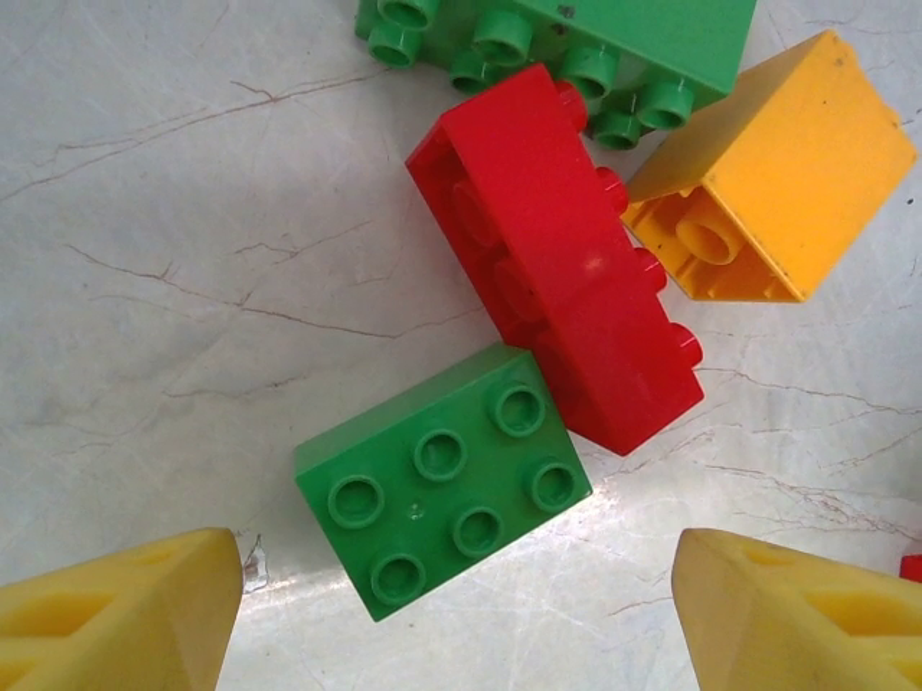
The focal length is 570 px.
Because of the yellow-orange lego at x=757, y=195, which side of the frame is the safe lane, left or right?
Left.

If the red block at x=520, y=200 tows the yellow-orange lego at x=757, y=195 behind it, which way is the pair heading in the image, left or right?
Left.

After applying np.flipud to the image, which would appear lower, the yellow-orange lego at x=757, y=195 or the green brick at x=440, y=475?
The yellow-orange lego.

